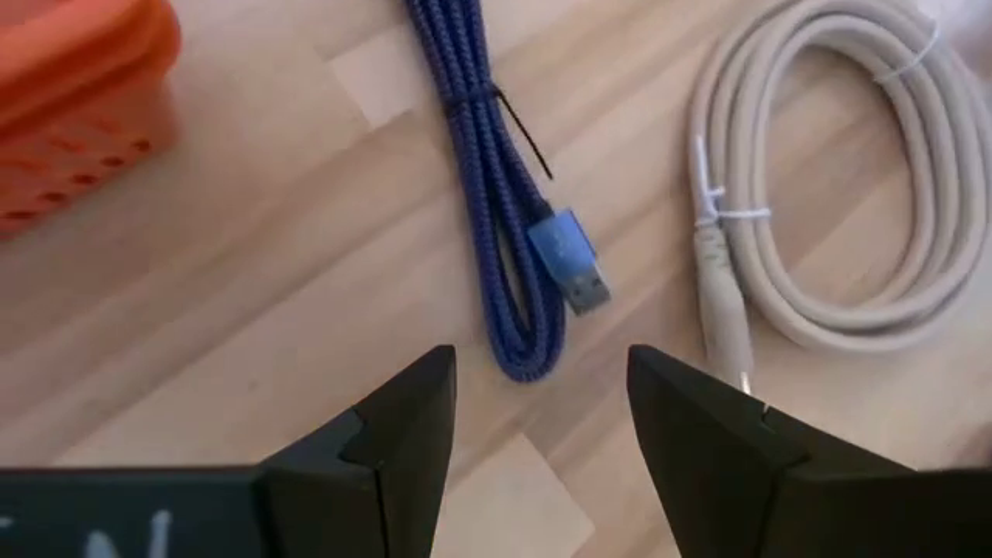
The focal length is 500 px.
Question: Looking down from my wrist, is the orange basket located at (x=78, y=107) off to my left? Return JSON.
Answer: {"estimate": true}

